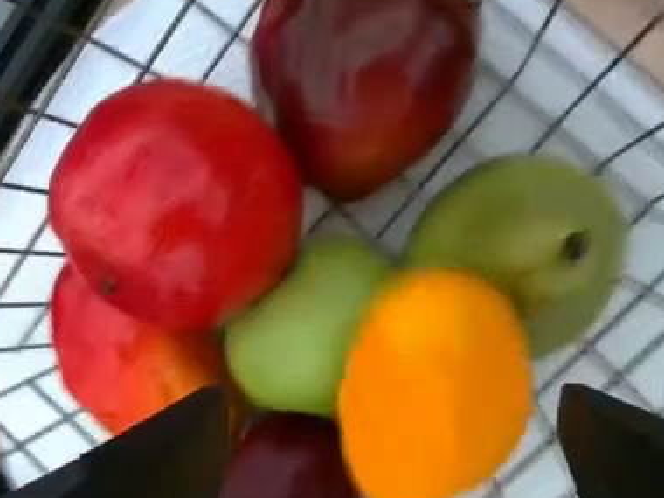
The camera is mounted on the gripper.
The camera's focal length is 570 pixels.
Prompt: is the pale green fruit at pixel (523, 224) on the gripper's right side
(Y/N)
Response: Y.

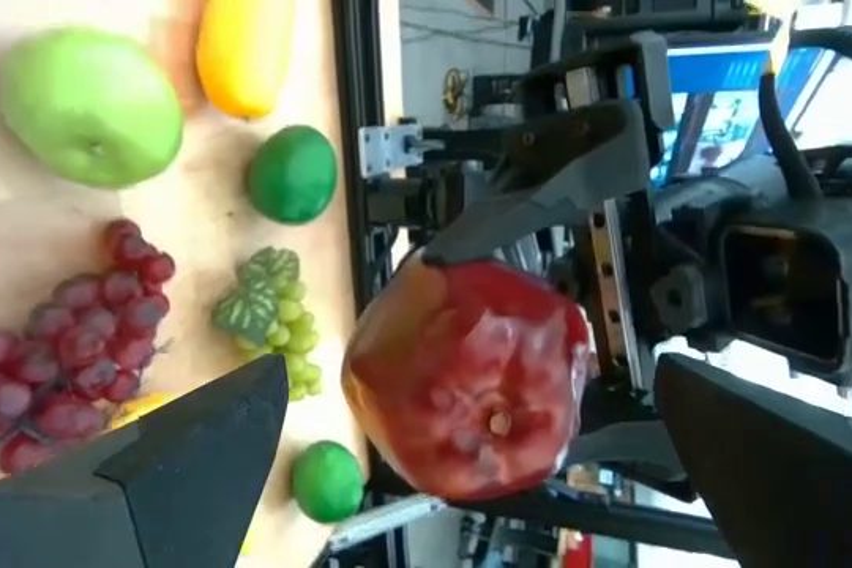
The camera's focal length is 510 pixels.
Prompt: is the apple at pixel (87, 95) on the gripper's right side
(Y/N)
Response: N.

